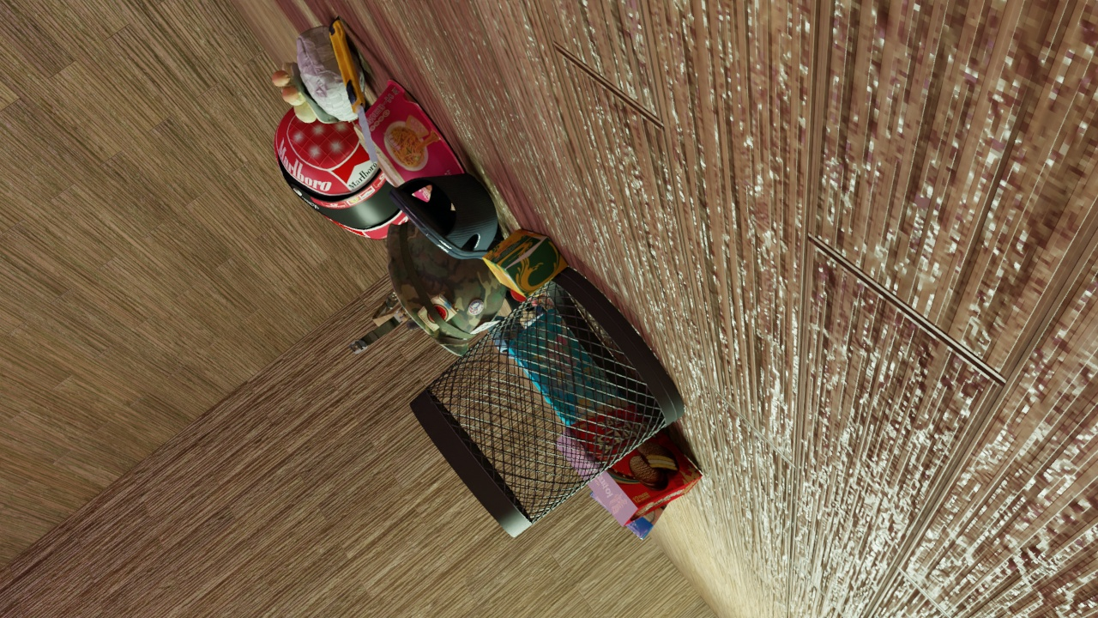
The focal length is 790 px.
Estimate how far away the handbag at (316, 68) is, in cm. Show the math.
Edges: (303, 32), (332, 123)
True size ≈ 13.9 cm
Size in the image = √((332 − 303)² + (123 − 32)²) = 96 px
Depth = focal length × true size ÷ size in the image = 790 × 13.9 ÷ 96 = 114.4 cm
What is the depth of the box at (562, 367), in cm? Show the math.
Edges: (526, 325), (595, 412)
True size ≈ 16.6 cm
Size in the image = √((595 − 526)² + (412 − 325)²) = 111 px
Depth = focal length × true size ÷ size in the image = 790 × 16.6 ÷ 111 = 118.1 cm
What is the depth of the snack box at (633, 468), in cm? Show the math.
Edges: (589, 416), (662, 508)
True size ≈ 15.2 cm
Size in the image = √((662 − 589)² + (508 − 416)²) = 117 px
Depth = focal length × true size ÷ size in the image = 790 × 15.2 ÷ 117 = 102.6 cm
